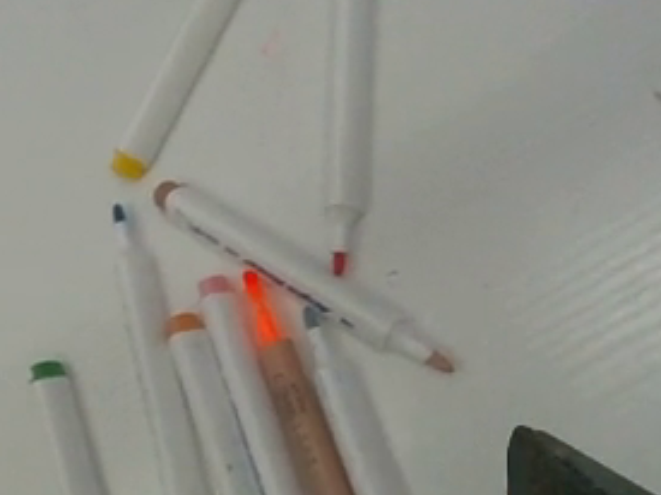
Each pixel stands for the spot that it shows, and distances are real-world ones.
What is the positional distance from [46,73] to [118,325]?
0.098 m

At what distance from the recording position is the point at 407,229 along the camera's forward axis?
0.956ft

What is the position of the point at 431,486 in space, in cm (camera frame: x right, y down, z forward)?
(2.9, 6.9, 27.3)

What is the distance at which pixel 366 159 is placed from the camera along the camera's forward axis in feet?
0.982

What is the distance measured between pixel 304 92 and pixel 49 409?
0.134 m

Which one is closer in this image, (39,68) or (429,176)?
(429,176)

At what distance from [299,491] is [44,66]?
17.7cm

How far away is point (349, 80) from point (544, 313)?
0.304 feet

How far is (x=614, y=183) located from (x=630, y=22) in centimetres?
4.8

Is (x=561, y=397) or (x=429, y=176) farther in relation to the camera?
(x=429, y=176)

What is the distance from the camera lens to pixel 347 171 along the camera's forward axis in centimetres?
29.4

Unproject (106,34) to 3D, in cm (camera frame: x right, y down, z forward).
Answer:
(-7.9, -7.4, 33.7)

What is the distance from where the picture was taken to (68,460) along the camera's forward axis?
0.303m

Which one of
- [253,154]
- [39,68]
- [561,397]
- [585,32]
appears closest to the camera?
[561,397]

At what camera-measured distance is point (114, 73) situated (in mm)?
332

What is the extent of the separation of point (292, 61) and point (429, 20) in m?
0.045

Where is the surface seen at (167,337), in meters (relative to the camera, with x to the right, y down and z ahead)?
(-0.053, 0.029, 0.303)

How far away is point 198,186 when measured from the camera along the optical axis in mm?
314

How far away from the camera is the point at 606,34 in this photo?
288 mm

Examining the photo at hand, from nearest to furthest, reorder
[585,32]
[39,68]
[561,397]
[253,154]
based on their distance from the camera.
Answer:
[561,397], [585,32], [253,154], [39,68]

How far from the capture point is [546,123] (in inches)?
11.29

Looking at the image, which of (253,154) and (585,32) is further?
(253,154)

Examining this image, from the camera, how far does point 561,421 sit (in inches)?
10.52
